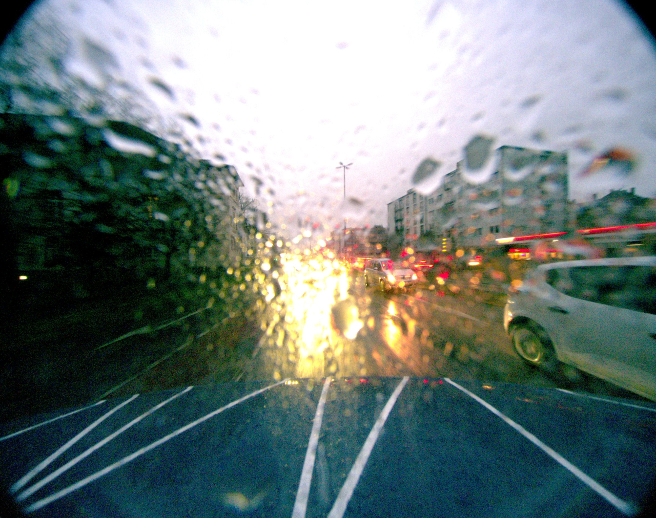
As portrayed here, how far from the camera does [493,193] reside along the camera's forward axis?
37683mm

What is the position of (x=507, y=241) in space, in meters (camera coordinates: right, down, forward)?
(25.42, -2.82, 32.83)

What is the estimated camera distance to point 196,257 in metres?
26.6

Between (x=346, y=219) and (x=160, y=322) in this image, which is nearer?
(x=160, y=322)

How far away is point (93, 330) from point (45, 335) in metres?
0.81

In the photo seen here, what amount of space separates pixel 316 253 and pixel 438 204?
4370cm

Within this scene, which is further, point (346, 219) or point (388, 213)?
point (388, 213)

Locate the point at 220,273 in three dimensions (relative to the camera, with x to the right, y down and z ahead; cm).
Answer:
(-1283, 136, 2714)

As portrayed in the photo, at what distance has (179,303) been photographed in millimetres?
9548

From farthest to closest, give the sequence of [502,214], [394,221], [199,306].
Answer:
[394,221]
[502,214]
[199,306]

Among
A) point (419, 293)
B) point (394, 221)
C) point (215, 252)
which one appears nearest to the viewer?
point (419, 293)

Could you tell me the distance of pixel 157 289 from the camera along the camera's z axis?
14.0 meters

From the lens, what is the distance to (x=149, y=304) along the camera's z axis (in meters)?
9.32

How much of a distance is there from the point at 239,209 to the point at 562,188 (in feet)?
167

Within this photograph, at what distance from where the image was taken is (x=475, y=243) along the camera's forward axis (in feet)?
131

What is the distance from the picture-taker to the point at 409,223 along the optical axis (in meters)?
60.9

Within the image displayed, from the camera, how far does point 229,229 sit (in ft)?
89.7

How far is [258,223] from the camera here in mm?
32562

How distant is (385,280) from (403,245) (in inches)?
2116

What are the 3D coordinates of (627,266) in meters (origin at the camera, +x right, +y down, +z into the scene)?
(33.40, 0.55, 25.84)

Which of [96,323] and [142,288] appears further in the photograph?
[142,288]

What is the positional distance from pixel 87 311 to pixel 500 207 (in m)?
45.2

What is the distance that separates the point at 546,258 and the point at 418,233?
23.5 metres
